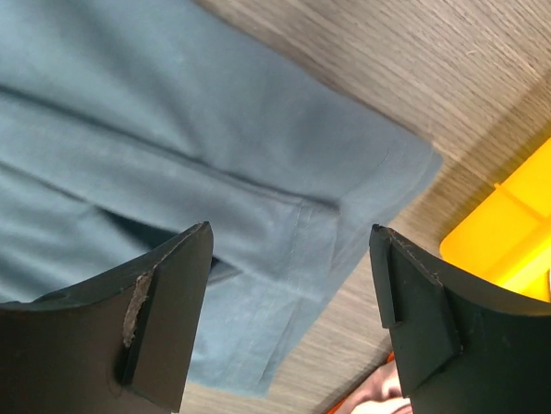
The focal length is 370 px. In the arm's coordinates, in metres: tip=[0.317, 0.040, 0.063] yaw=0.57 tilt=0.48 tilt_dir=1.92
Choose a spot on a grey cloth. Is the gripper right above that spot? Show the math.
Grey cloth: at (147, 115)
Going straight down, the gripper lands at: (283, 188)
Offset right in the image ≈ -0.063 m
Offset up in the image ≈ 0.040 m
Image right, in the arm's axes = (cos(yaw), sin(yaw)) = (cos(0.57), sin(0.57)) = (0.842, 0.540)
Image up, in the arm's axes = (-sin(yaw), cos(yaw)) = (-0.540, 0.842)
Move = offset right × image right + offset up × image up = -0.063 × (0.842, 0.540) + 0.040 × (-0.540, 0.842) = (-0.075, 0.000) m
Target = tip + move = (0.317, 0.040) + (-0.075, 0.000) = (0.242, 0.040) m
Length of the move = √((-0.075)² + 0.000²) = 0.075 m
Lined up (within 0.02 m)? 0.075 ≥ 0.02, so no
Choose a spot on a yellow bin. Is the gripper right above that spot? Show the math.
Yellow bin: at (537, 216)
Going straight down, the gripper lands at: (283, 188)
Offset right in the image ≈ 0.108 m
Offset up in the image ≈ 0.003 m
Image right, in the arm's axes = (cos(yaw), sin(yaw)) = (cos(0.57), sin(0.57)) = (0.842, 0.540)
Image up, in the arm's axes = (-sin(yaw), cos(yaw)) = (-0.540, 0.842)
Move = offset right × image right + offset up × image up = 0.108 × (0.842, 0.540) + 0.003 × (-0.540, 0.842) = (0.089, 0.061) m
Target = tip + move = (0.317, 0.040) + (0.089, 0.061) = (0.406, 0.101) m
Length of the move = √(0.089² + 0.061²) = 0.108 m
Lined up (within 0.02 m)? 0.108 ≥ 0.02, so no
